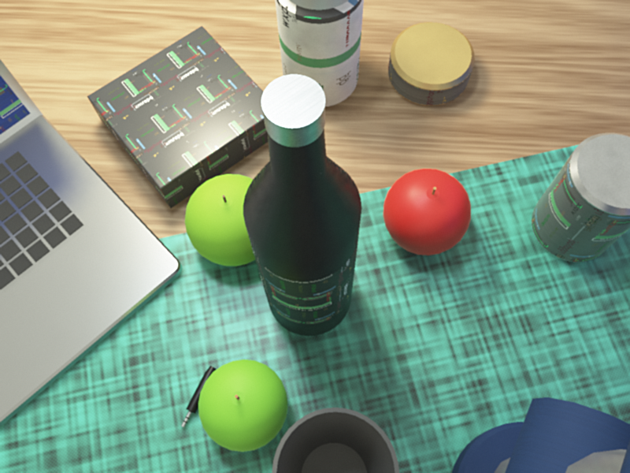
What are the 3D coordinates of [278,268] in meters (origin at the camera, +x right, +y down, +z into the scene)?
(-0.024, 0.021, 0.406)

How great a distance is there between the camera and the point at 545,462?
0.372m

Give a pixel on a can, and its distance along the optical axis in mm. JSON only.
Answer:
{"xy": [431, 63], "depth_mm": 628}

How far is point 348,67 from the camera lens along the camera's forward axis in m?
0.603

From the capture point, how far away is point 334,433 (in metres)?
0.490

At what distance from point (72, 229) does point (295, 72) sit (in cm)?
25.8

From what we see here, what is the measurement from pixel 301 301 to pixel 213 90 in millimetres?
257

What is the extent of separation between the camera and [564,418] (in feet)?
1.248

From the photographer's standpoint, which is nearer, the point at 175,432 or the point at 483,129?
the point at 175,432

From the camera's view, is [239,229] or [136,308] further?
[136,308]

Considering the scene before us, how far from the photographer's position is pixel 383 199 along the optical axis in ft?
1.997

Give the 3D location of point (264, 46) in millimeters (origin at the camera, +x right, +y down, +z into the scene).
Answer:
(-55, -206, 683)

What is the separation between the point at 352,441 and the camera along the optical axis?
0.496 metres

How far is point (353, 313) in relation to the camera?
1.853 feet

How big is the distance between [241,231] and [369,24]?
309mm

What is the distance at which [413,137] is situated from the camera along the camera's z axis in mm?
635

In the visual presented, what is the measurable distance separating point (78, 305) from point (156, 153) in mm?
154

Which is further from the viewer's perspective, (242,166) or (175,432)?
(242,166)
